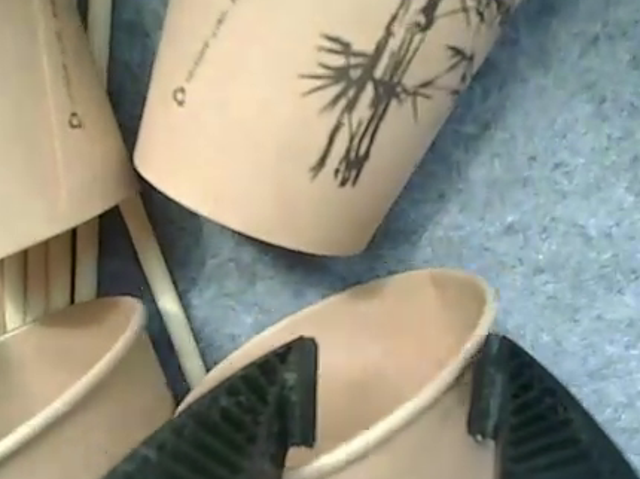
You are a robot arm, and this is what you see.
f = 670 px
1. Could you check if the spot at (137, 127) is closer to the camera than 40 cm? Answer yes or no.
yes
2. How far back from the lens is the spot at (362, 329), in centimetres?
16.3 cm
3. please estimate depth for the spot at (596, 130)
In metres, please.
0.150 m
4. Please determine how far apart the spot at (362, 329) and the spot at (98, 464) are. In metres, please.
0.067 m
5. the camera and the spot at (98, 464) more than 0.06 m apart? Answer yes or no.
yes
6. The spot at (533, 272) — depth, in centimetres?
15.7 cm
